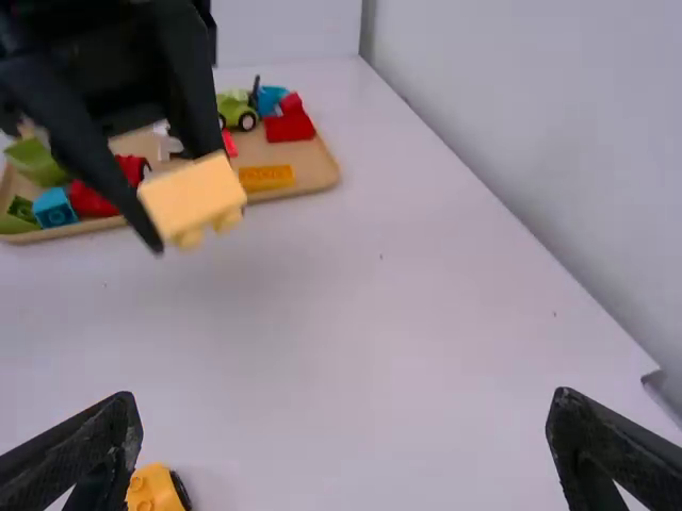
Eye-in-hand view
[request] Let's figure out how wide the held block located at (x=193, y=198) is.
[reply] 0.9 inches
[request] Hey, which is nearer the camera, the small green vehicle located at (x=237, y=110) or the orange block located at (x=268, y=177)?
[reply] the orange block
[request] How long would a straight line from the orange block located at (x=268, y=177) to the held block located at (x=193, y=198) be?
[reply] 13.2 inches
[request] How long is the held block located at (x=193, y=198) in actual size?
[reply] 1.4 inches
